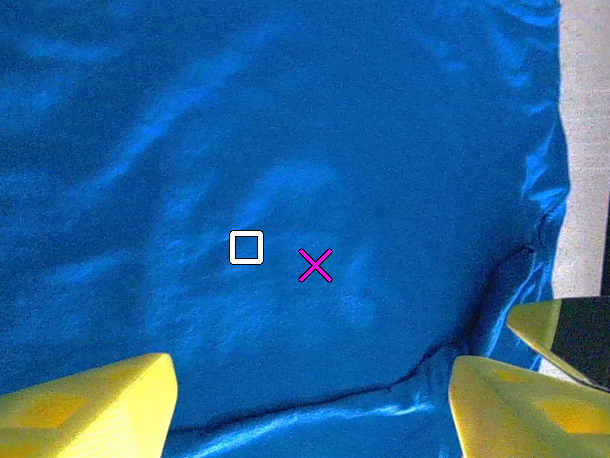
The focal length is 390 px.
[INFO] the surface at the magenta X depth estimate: 216 mm.
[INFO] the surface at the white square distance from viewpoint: 188 mm.
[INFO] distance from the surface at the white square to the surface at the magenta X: 45 mm.
